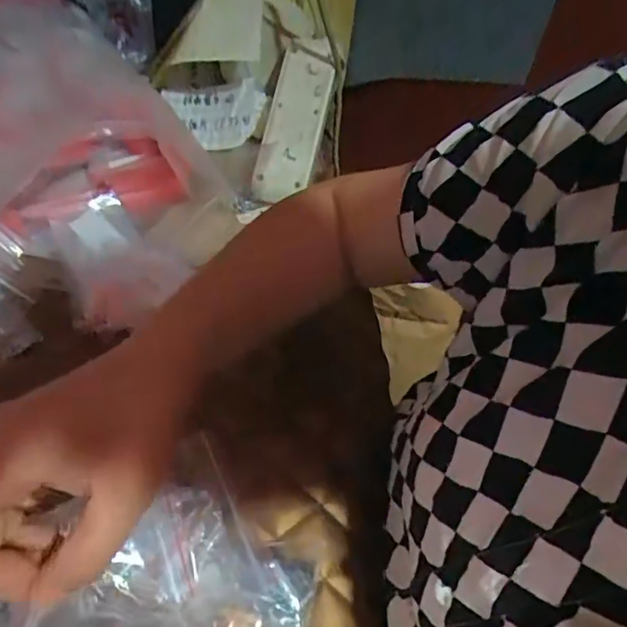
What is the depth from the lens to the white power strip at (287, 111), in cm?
60.9
